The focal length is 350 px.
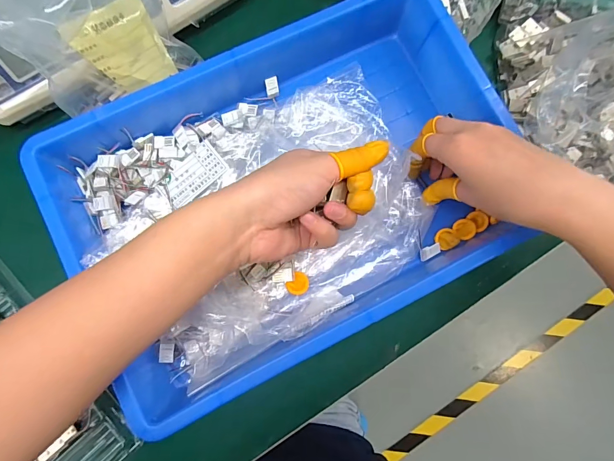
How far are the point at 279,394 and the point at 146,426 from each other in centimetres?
11.3

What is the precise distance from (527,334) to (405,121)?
3.373ft

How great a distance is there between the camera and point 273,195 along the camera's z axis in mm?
207

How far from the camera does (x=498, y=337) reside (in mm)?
1106

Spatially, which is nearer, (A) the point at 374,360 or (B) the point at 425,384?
(A) the point at 374,360

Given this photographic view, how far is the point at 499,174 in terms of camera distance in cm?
24.7

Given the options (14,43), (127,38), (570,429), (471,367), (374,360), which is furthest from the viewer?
(471,367)

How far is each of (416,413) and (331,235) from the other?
1025 millimetres

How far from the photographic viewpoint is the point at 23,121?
0.310 m

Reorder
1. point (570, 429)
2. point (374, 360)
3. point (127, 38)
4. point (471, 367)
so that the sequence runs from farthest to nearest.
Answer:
point (471, 367) → point (570, 429) → point (374, 360) → point (127, 38)

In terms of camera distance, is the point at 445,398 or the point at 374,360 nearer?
the point at 374,360

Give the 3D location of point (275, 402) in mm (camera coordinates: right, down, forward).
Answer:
(-28, 152, 317)

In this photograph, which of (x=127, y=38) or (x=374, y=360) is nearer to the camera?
(x=127, y=38)

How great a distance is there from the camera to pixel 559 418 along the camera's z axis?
94.9 centimetres

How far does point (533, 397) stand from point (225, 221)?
3.714 feet

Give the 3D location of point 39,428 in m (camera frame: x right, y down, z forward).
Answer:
(-0.137, 0.101, 0.182)

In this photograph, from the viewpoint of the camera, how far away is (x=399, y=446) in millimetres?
1038

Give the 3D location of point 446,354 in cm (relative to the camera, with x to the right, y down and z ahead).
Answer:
(42.1, 37.5, 109.5)

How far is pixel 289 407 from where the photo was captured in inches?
12.57

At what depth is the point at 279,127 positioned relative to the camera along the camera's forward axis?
0.319 metres

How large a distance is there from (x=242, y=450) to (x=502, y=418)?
0.986 metres

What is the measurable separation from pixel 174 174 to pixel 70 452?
245 millimetres

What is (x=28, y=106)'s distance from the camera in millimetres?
307
